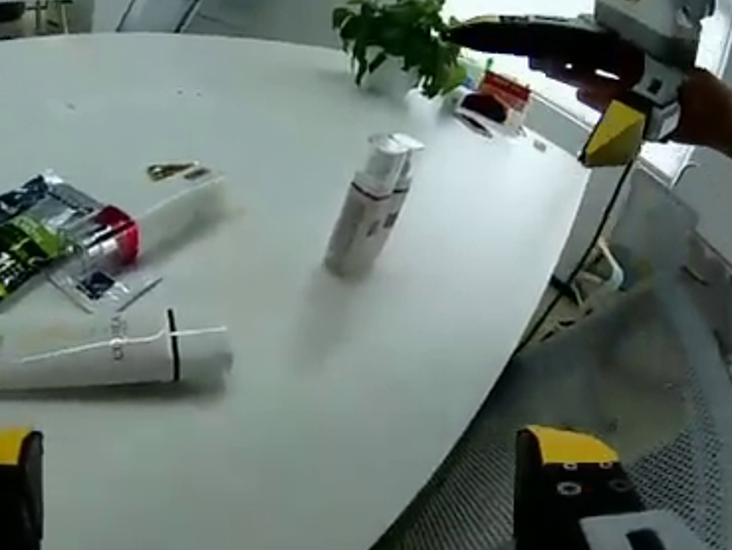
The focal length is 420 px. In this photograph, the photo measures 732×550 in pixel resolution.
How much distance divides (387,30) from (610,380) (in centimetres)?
95.9

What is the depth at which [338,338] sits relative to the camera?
31.3cm

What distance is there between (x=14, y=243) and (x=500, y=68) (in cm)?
259.9

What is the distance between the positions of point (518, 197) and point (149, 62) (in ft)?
2.635

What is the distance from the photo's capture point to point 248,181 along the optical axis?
17.54 inches

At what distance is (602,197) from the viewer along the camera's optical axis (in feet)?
6.810

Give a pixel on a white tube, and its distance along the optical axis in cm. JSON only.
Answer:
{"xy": [78, 354], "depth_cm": 18.6}

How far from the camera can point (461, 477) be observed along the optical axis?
26.2 cm

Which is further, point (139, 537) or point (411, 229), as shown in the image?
point (411, 229)

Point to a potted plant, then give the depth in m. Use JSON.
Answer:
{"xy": [403, 32], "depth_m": 0.927}

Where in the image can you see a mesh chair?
(673, 408)

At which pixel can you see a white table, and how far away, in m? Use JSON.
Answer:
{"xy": [280, 368], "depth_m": 0.271}

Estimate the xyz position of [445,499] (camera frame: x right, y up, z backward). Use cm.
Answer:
(5.9, -14.5, -24.5)

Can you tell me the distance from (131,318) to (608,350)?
337 millimetres

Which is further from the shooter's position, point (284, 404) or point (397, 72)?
point (397, 72)

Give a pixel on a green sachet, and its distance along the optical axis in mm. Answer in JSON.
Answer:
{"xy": [4, 245], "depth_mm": 230}

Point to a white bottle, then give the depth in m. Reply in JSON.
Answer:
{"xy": [369, 203], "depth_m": 0.329}

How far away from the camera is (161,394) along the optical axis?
0.716 ft

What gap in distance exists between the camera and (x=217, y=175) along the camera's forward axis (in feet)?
1.165

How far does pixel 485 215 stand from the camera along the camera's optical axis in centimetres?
63.3

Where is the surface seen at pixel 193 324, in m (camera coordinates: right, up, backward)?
(-0.100, -0.030, -0.230)

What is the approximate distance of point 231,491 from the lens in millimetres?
193

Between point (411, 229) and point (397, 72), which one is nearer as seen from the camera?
point (411, 229)
